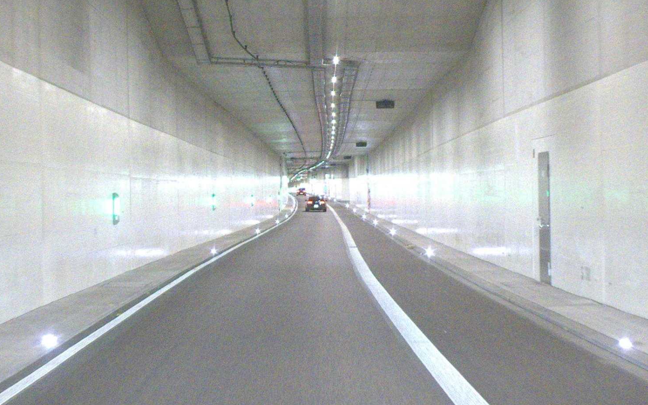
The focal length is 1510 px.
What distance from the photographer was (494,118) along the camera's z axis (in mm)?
34557

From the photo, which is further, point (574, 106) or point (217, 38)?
point (217, 38)

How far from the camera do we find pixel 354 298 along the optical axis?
72.7ft

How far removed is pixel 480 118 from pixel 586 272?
15253mm

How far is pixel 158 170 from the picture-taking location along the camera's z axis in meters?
32.6

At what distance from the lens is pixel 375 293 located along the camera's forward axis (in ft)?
76.0

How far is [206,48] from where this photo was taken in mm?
35470

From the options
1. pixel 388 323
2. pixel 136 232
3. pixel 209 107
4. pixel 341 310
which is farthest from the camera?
pixel 209 107

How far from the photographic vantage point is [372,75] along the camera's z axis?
45161mm

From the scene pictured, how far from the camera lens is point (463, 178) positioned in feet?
143

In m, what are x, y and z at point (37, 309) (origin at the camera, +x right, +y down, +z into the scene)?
(-3.50, 1.29, 18.32)

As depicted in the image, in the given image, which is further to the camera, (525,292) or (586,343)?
(525,292)

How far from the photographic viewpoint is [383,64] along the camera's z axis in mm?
41290

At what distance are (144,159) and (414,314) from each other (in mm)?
12303

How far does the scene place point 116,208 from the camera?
85.0 ft

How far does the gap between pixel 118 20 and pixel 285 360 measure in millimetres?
14557

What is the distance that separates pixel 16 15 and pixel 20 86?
86 centimetres

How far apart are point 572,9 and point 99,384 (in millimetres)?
12882

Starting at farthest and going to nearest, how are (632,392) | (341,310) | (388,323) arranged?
(341,310) > (388,323) > (632,392)

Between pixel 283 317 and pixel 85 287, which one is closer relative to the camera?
pixel 283 317

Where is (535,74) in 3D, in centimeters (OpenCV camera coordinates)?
(384, -231, 2746)

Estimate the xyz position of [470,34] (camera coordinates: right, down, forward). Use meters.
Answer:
(3.48, -3.95, 35.83)

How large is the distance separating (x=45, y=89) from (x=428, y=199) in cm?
4319
